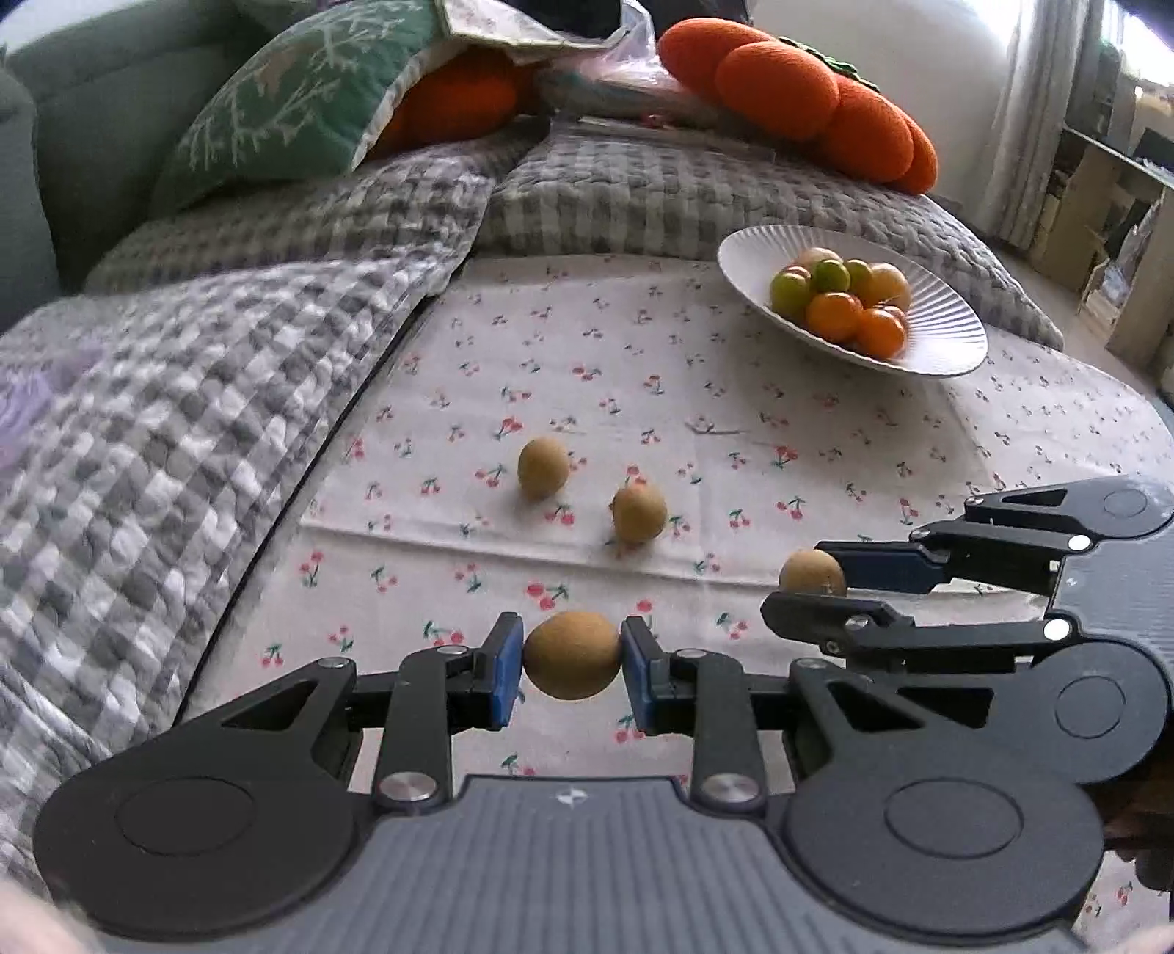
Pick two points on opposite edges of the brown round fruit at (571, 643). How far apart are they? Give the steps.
Real size ≈ 2.5 cm
Opposite edges: (571, 611), (571, 701)
Apparent size = 701 - 611 = 90 px
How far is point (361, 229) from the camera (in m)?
0.388
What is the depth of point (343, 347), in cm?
29.3
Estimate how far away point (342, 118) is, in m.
0.371
